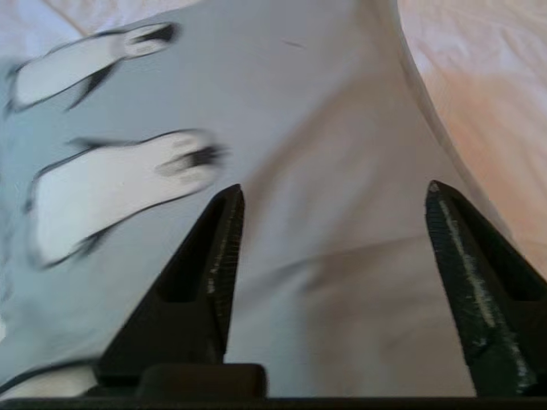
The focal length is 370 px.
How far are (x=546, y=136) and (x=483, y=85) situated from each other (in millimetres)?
109

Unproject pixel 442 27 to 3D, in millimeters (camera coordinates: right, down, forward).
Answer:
(269, -284, 564)

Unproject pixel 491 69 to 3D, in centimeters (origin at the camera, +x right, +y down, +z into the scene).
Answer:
(32.2, -20.1, 51.6)

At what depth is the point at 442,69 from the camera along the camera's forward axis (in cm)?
50.6

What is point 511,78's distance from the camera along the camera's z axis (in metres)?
0.509

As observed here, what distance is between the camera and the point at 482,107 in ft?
1.544

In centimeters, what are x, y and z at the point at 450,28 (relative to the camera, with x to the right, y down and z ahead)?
(28.3, -28.2, 56.4)

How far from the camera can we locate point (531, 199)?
1.294 ft

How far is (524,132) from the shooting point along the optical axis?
45.1cm

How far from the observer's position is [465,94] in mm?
482

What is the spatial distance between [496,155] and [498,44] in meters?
0.246

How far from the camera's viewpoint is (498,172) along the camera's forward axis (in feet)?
1.354

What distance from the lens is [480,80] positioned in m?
0.501

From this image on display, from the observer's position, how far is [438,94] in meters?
0.476
